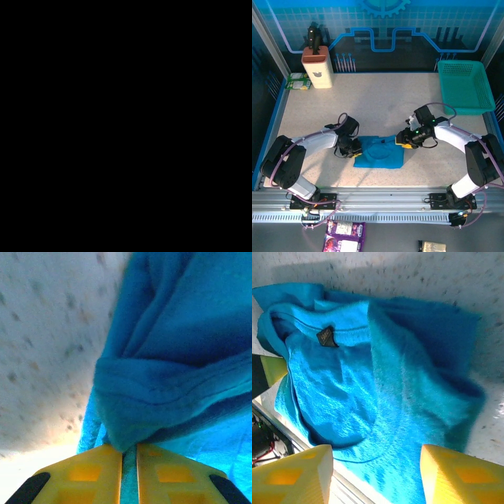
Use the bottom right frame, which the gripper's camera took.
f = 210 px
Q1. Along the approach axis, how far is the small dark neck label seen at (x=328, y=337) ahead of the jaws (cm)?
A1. 7.9 centimeters along the approach axis.

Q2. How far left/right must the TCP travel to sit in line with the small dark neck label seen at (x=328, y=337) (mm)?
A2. Estimate: 34 millimeters left.

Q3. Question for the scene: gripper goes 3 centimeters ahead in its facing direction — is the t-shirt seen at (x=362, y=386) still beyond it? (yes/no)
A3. yes

